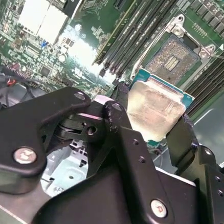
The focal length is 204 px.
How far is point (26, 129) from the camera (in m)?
0.07
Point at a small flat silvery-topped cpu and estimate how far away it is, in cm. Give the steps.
Location: (155, 108)
Edge pixels: (128, 94), (176, 122)
Apparent size = sqrt((176 - 128)^2 + (122 - 94)^2) = 56 px
Real size: about 4.1 cm
Depth = focal length * real size / apparent size = 204 * 4.1 / 56 = 14.9 cm
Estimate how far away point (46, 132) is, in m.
0.08
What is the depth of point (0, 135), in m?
0.06
